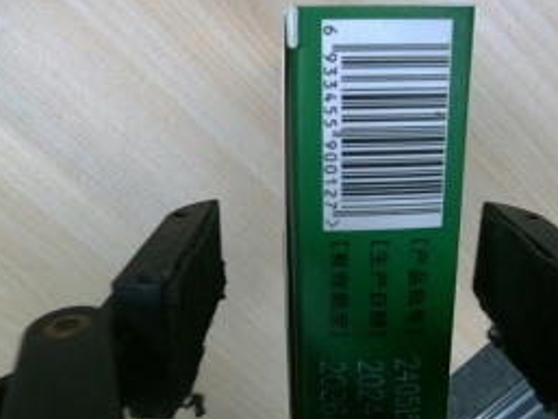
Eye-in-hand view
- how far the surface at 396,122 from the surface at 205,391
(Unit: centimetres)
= 21
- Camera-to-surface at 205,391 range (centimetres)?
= 25
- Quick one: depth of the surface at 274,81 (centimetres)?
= 21
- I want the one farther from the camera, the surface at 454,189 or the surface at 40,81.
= surface at 40,81
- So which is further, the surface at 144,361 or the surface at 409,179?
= surface at 409,179
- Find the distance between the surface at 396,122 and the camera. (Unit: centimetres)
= 8
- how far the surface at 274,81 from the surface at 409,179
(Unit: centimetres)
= 12
